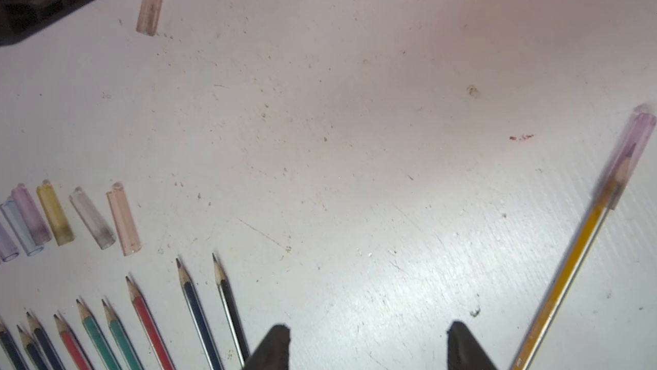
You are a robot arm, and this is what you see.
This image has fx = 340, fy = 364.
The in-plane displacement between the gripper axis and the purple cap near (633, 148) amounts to 140 millimetres to the right and 4 millimetres up.
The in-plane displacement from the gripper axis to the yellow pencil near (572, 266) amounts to 114 millimetres to the right and 57 millimetres down.
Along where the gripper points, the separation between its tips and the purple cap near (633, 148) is 104 millimetres.
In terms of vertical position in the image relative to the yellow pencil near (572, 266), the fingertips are further down.
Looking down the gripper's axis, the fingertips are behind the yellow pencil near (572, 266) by 86 millimetres.
